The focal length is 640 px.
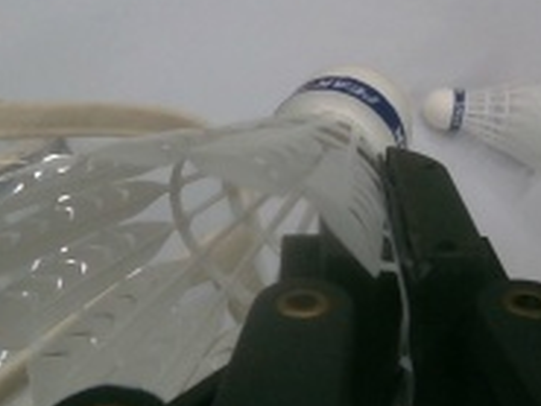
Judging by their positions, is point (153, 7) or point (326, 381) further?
point (153, 7)

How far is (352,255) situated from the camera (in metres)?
0.089

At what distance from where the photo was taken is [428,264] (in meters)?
0.078

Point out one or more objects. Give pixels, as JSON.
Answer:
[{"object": "white shuttlecock", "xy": [346, 112]}]

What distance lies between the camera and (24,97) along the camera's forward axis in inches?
13.28

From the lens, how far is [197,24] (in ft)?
1.231

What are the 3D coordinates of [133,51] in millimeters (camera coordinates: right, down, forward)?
(-77, -86, 360)

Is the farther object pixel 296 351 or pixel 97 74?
pixel 97 74

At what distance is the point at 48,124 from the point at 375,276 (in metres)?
0.134

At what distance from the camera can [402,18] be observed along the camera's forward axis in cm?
41.3

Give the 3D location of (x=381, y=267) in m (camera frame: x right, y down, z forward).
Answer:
(0.016, 0.009, 0.088)

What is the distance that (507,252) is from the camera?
1.213 ft

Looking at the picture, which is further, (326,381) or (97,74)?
(97,74)

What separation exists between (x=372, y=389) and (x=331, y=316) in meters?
0.015

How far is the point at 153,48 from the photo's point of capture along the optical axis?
364 millimetres

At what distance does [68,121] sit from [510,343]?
0.157m

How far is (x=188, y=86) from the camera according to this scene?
0.361 meters
